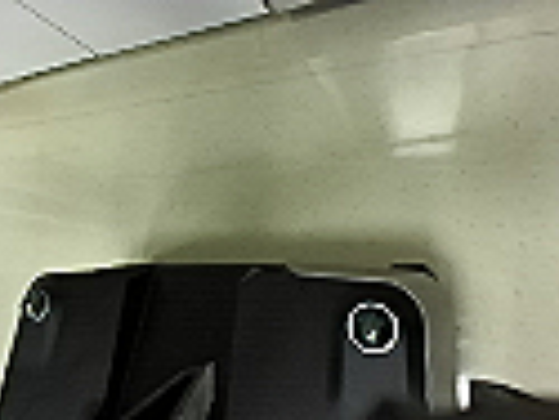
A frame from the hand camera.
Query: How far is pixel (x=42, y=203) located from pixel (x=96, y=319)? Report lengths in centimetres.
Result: 70.1 cm
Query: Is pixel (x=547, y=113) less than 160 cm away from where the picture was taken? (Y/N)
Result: Y
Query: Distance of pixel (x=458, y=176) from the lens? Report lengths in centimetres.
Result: 71.6 cm
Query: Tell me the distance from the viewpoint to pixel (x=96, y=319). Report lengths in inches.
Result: 23.8 in
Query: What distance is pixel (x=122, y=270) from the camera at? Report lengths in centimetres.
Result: 62.9 cm
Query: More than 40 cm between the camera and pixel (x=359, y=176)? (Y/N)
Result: Y
